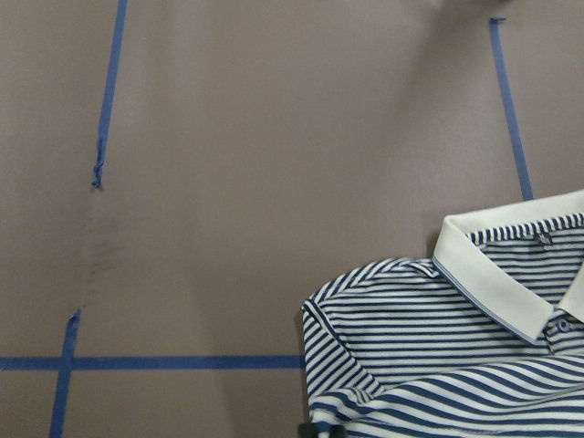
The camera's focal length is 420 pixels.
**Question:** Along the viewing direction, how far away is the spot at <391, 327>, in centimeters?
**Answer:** 34.8cm

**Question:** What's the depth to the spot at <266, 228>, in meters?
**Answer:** 0.379m

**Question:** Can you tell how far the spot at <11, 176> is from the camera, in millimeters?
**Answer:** 391mm

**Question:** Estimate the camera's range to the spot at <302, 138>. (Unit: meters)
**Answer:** 0.409m

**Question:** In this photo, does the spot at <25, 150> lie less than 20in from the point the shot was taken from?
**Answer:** yes

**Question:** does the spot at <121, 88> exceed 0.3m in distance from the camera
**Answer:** yes

